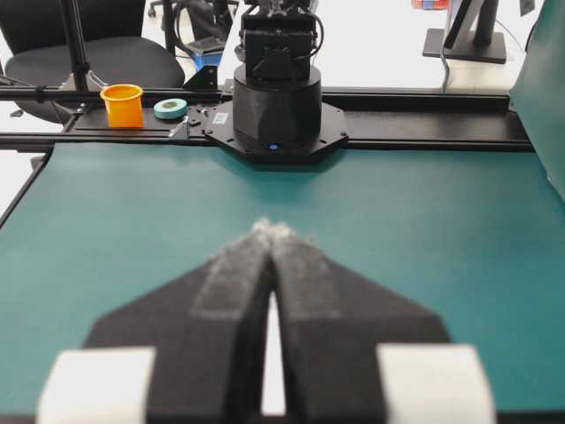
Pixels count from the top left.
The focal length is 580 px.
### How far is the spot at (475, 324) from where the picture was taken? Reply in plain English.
Estimated at 0.535 m.

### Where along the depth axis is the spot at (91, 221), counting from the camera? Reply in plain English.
0.650 m.

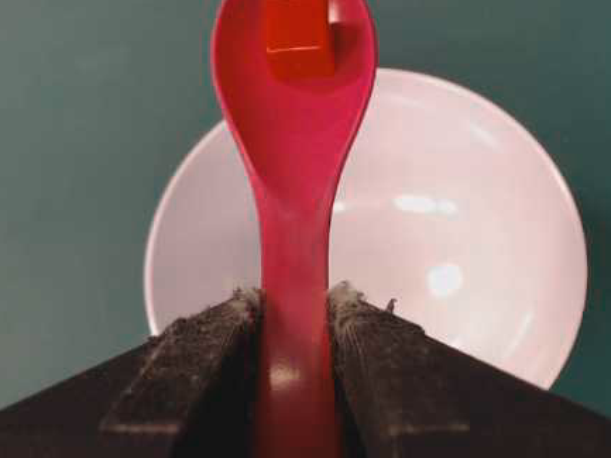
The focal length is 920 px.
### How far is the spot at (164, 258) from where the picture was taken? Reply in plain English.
Estimated at 0.331 m.

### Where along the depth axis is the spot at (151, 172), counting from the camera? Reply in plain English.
0.417 m.

